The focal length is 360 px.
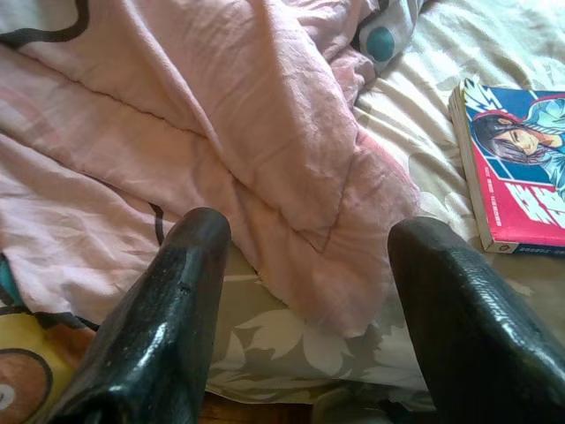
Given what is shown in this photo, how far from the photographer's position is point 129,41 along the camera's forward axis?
178mm

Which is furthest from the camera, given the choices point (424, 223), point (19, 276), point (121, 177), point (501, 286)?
point (121, 177)

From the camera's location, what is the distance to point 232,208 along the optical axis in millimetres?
181

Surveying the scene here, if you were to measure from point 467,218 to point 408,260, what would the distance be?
0.135 m

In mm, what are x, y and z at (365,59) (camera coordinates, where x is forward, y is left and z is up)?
(239, -55, 104)

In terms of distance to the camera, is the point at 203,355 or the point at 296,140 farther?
the point at 296,140

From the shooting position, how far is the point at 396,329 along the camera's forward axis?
0.620ft

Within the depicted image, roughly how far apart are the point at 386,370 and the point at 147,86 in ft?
0.651

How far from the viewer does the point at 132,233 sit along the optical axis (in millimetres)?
172

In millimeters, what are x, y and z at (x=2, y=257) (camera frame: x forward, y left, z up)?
(153, 122, -19)

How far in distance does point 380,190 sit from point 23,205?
0.538 ft

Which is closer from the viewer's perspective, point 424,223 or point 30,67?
point 424,223

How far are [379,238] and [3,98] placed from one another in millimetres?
191

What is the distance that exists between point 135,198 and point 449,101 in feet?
0.696

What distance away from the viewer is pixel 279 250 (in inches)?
6.97

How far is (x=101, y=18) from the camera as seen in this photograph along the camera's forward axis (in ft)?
0.599

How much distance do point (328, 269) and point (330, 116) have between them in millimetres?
70

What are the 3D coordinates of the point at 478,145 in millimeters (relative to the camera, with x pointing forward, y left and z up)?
(216, -118, 42)

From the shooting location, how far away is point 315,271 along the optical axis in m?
0.169

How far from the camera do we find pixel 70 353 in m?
0.155

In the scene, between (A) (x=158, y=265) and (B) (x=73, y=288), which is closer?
(A) (x=158, y=265)

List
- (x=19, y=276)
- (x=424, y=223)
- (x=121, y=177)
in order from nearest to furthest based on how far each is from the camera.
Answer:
1. (x=424, y=223)
2. (x=19, y=276)
3. (x=121, y=177)

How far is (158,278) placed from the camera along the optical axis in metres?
0.064
